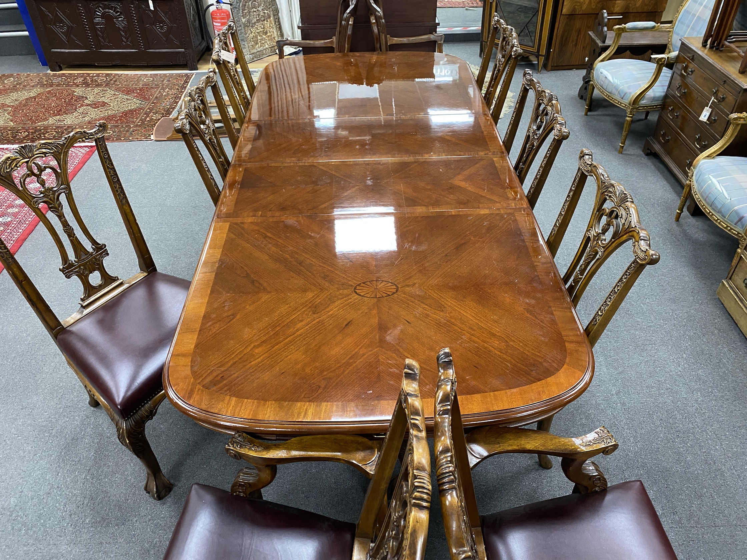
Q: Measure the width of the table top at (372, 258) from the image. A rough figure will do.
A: 127 centimeters
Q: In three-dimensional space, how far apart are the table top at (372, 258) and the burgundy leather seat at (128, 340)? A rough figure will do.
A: 90 centimeters
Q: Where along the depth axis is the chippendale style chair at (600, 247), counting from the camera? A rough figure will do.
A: 210 centimeters
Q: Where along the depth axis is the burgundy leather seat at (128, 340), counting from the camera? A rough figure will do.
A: 236 centimeters
